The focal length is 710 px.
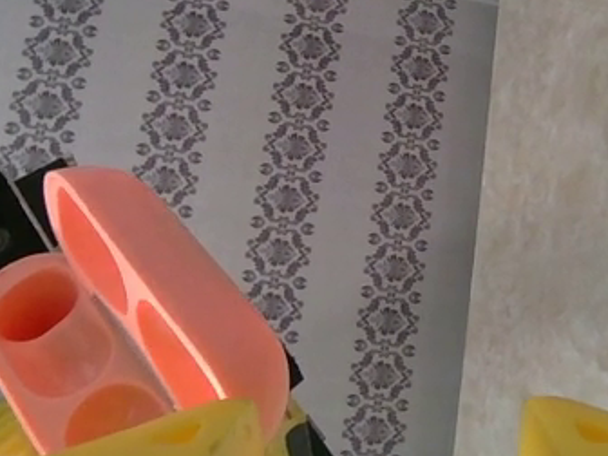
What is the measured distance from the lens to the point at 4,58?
78.8 centimetres

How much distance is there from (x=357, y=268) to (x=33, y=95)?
40.0 cm

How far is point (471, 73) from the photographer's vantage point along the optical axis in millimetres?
842

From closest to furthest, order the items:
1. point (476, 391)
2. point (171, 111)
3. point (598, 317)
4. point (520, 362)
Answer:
1. point (598, 317)
2. point (520, 362)
3. point (476, 391)
4. point (171, 111)

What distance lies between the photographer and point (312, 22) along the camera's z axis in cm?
82.5

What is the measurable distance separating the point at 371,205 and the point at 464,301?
0.509 ft

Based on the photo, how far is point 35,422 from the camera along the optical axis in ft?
0.387

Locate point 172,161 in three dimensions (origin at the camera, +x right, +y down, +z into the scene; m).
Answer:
(-0.142, -0.074, 0.801)

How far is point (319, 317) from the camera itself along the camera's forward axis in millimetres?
809

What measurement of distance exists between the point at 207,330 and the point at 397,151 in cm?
74.3

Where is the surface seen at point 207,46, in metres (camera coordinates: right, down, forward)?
(-0.109, -0.207, 0.811)

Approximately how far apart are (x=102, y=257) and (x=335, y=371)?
0.705 metres

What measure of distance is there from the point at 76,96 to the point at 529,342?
0.536m

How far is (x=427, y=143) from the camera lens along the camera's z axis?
83.1 centimetres

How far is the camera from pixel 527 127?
25.51 inches

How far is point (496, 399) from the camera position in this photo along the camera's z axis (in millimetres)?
646

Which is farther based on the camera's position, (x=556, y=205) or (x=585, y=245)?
(x=556, y=205)

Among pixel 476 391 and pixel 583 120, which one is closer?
pixel 583 120

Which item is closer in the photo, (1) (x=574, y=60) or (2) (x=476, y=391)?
(1) (x=574, y=60)

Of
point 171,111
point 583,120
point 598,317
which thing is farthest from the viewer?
point 171,111

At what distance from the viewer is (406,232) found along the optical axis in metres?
0.823

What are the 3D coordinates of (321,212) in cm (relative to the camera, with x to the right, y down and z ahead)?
(2.1, -1.8, 81.5)

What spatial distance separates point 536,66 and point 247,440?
2.043ft
